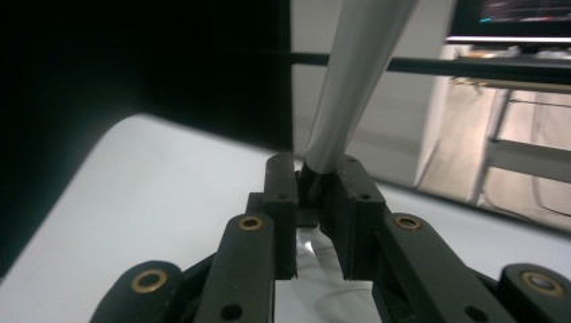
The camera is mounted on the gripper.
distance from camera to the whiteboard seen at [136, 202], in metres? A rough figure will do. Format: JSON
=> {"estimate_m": 0.17}
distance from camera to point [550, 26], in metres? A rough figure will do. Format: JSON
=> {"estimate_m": 1.10}
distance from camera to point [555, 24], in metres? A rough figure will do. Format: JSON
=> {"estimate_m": 1.09}
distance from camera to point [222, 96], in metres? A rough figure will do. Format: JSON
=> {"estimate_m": 1.35}
